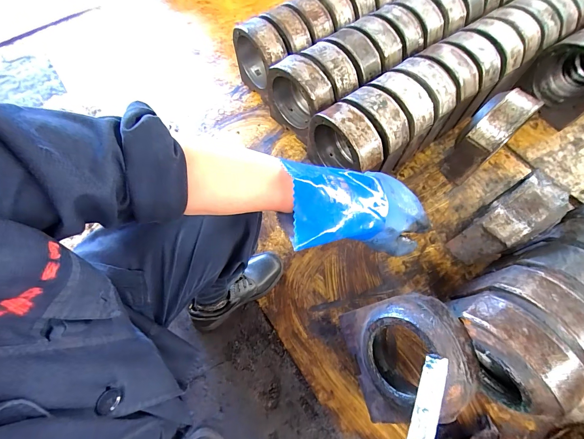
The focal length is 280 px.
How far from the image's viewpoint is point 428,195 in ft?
2.755

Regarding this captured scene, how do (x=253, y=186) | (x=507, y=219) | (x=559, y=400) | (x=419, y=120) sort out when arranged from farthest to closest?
(x=419, y=120), (x=507, y=219), (x=559, y=400), (x=253, y=186)

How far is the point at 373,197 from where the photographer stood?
1.048 ft

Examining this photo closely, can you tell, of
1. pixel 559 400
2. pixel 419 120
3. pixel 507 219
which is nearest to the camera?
pixel 559 400

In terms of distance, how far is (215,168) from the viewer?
0.972 ft

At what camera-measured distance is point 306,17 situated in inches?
31.93

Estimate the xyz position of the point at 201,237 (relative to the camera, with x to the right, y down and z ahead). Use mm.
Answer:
(-118, 23, 358)

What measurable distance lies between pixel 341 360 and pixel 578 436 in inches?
19.04

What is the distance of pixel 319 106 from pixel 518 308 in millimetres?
643

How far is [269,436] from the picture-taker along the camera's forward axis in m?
0.615

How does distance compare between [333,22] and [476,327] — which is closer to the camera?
[476,327]

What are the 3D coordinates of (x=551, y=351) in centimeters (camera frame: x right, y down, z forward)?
(43.7, 22.2, 46.4)

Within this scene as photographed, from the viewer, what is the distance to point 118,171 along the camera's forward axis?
250mm

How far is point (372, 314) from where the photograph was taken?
589mm

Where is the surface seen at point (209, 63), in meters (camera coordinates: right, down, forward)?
(-0.309, -0.585, 1.032)

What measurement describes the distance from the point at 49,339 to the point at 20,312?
3.4 centimetres

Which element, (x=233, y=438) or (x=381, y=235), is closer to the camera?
(x=381, y=235)

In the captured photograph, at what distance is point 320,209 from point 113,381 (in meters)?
0.248

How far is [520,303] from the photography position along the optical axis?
1.695ft

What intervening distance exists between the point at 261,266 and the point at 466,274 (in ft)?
1.823

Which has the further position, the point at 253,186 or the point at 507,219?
the point at 507,219

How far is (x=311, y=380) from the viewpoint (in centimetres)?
65.8

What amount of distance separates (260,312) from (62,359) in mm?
536
